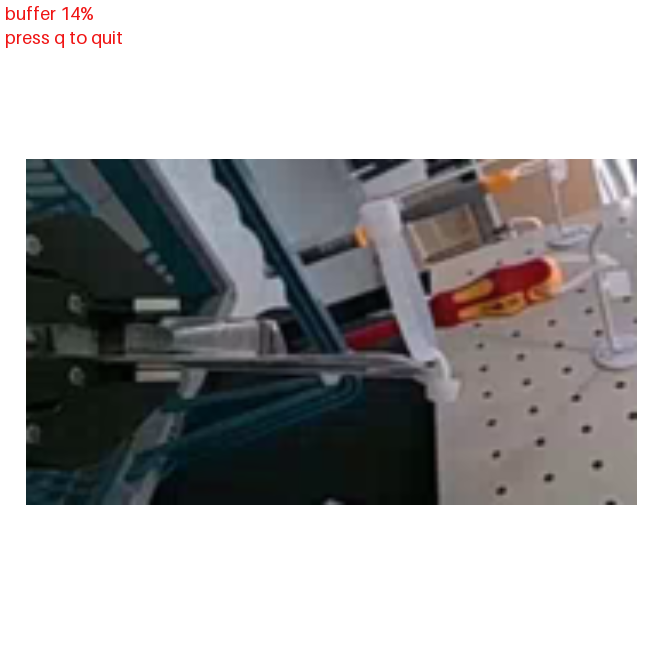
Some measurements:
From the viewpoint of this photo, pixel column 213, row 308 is 0.428 meters away.
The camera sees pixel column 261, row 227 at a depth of 0.249 meters.
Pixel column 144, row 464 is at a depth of 0.320 meters.
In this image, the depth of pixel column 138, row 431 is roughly 0.343 meters.
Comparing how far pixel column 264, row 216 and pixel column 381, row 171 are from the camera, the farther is pixel column 381, row 171.
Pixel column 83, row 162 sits 0.404 meters from the camera.
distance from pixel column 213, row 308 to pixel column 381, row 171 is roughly 4.394 meters
